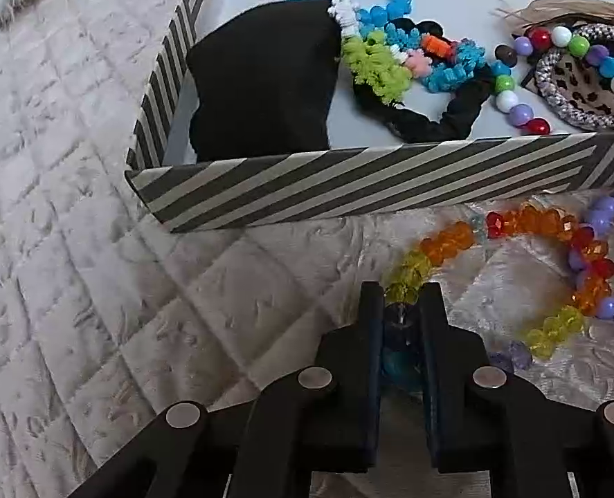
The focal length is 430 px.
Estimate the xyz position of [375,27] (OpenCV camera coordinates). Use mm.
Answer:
(28, -100, 173)

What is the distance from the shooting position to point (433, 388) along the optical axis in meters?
0.080

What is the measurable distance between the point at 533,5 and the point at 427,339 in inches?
6.18

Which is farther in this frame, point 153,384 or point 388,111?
point 388,111

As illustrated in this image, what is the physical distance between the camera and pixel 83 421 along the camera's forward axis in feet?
0.397

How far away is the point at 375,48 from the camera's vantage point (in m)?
0.150

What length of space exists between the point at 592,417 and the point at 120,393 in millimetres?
130

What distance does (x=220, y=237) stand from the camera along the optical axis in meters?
0.148

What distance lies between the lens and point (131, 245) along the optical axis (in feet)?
0.500

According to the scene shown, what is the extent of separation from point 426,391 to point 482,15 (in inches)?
7.69

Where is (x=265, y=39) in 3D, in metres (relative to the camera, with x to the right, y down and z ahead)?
(-0.016, -0.069, 0.130)

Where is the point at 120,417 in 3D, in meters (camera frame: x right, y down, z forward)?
(-0.062, 0.054, 0.121)

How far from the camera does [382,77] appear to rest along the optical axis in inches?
5.74

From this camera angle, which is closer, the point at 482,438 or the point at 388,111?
the point at 482,438

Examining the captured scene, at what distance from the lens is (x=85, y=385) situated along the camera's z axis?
5.02 inches

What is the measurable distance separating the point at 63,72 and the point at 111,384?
19.9 cm

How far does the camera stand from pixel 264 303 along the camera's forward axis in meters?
0.134

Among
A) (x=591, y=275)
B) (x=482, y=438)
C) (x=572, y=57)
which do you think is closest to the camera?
(x=482, y=438)

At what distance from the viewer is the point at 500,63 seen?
155 mm

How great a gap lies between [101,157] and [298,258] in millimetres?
110

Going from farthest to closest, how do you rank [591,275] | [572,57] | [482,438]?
[572,57]
[591,275]
[482,438]
